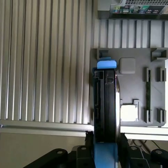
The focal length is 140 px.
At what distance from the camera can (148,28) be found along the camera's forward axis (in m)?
0.38

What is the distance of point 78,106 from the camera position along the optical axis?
0.40 meters

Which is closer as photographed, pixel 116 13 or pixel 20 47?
pixel 116 13

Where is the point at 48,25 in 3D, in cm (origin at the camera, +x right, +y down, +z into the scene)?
(-10.1, -17.1, 40.7)

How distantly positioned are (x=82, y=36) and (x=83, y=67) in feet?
0.29

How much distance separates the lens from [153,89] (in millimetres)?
363

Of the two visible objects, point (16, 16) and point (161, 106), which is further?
point (16, 16)

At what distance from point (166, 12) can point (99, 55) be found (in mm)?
207

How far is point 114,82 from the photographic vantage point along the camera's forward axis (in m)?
0.12

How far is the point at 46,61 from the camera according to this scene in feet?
1.33

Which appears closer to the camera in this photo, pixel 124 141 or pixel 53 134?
pixel 124 141

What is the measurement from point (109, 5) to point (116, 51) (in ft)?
0.38

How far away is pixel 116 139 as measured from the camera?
115mm

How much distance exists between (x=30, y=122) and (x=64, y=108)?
10.8cm

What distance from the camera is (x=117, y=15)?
1.196ft

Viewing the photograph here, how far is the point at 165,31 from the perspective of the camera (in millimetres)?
369

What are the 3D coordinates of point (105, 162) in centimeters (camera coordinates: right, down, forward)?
(1.8, 6.6, 11.2)

